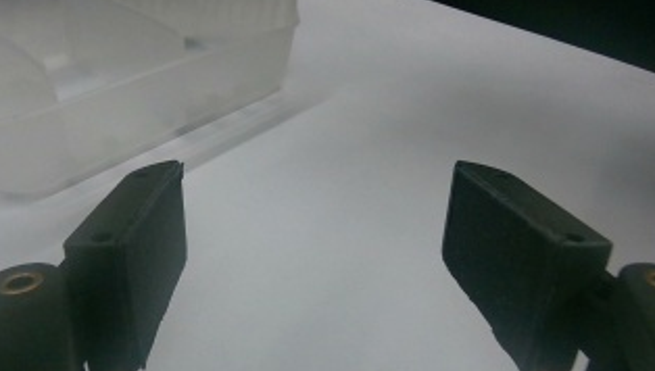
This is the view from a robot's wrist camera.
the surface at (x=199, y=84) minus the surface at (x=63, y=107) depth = 2.8 in
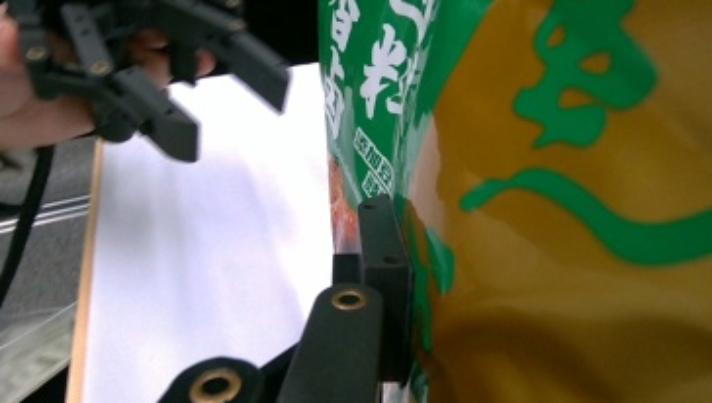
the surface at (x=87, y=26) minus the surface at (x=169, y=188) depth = -6.3 in
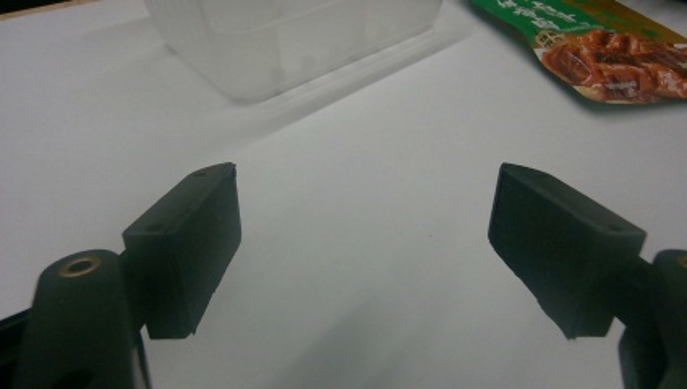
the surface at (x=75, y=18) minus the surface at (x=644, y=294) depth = 9.9 in
